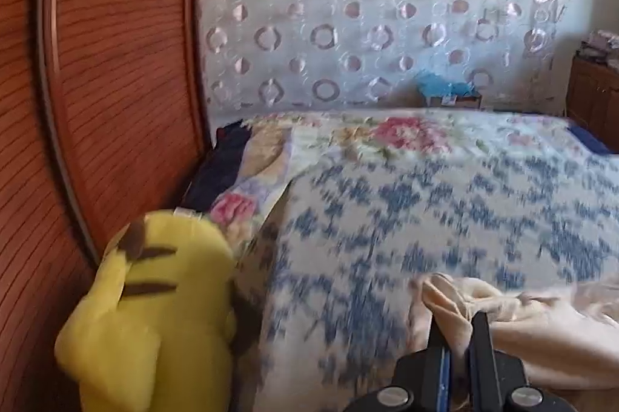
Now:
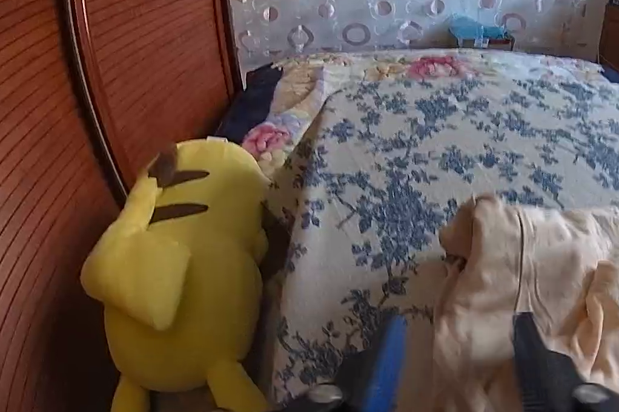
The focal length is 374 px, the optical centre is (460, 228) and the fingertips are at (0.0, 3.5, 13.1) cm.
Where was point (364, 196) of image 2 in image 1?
[328, 303]
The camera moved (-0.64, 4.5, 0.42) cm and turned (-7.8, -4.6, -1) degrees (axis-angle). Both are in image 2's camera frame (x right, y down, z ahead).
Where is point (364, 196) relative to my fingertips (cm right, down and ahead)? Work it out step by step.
In image 1: (328, 303)
Lens distortion: too large to triangulate
Depth ~ 29.1 cm
Right of the camera ~ -7.7 cm
Down from the camera ~ -2.5 cm
Offset = (right, down, depth) - fingertips = (-7.7, -2.5, 29.1) - (0.0, 3.5, 13.1) = (-7.7, -6.0, 16.0) cm
If I closed now, would that point be between the fingertips? no
